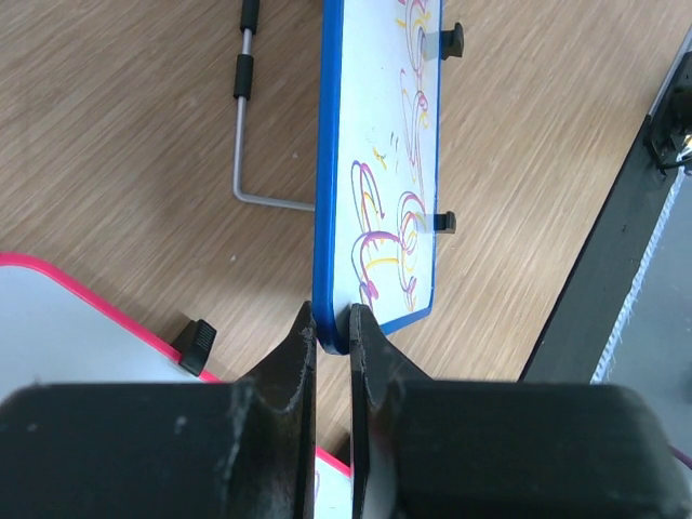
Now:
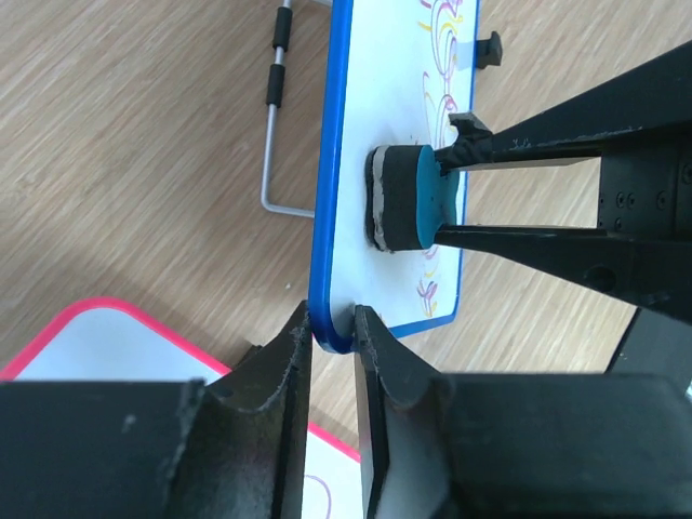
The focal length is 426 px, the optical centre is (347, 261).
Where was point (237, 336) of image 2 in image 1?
[174, 309]
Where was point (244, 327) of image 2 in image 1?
[183, 300]
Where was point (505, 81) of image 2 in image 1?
[456, 71]
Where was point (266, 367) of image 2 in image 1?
on the gripper
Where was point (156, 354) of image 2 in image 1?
[80, 323]
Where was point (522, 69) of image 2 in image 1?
[471, 63]
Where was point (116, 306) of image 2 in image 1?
[32, 265]
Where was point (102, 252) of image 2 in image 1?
[13, 203]
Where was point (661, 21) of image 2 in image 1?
[585, 40]
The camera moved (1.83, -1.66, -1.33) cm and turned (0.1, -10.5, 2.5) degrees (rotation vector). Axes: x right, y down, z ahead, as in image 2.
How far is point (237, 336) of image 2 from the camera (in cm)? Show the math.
Same point in image 1: (174, 309)
Lens distortion: small
With the camera's turn undone = (174, 309) rotated by (-0.1, 10.5, -2.5) degrees = (262, 313)
Disparity in x = 262 − 237 = 25 px
Pixels from centre = 262 − 347 = -85 px
Depth = (focal length × move right − pixels from centre × move ahead) ÷ disparity = (426 × 1.83 − (-85) × (-1.33)) ÷ 25 = (779.58 − 113.05) ÷ 25 = 666.53 ÷ 25 = 26.7 cm
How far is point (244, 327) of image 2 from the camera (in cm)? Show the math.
Same point in image 1: (183, 300)
Lens distortion: small
With the camera's turn undone = (183, 300) rotated by (-0.1, 10.5, -2.5) degrees = (269, 304)
Disparity in x = 269 − 244 = 25 px
Pixels from centre = 269 − 347 = -78 px
Depth = (focal length × move right − pixels from centre × move ahead) ÷ disparity = (426 × 1.83 − (-78) × (-1.33)) ÷ 25 = (779.58 − 103.74) ÷ 25 = 675.84 ÷ 25 = 27.0 cm
